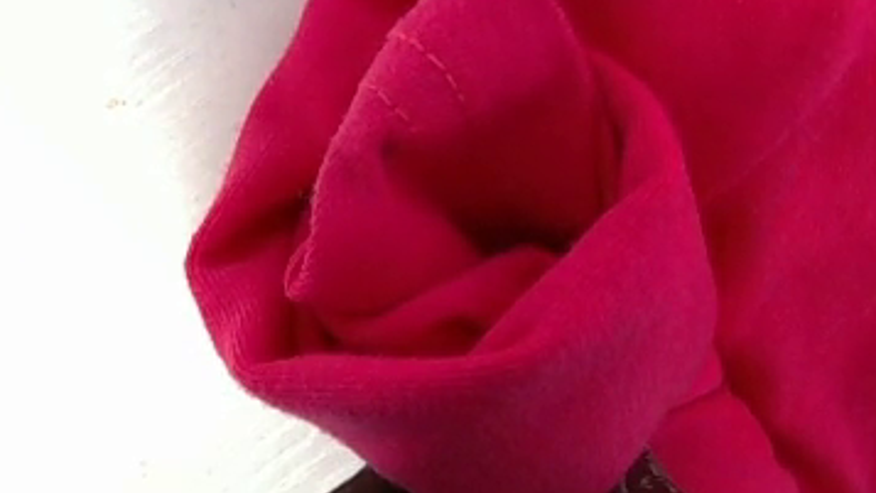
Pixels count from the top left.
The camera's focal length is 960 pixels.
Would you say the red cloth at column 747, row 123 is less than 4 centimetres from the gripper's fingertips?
No.
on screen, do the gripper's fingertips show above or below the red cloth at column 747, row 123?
Below.
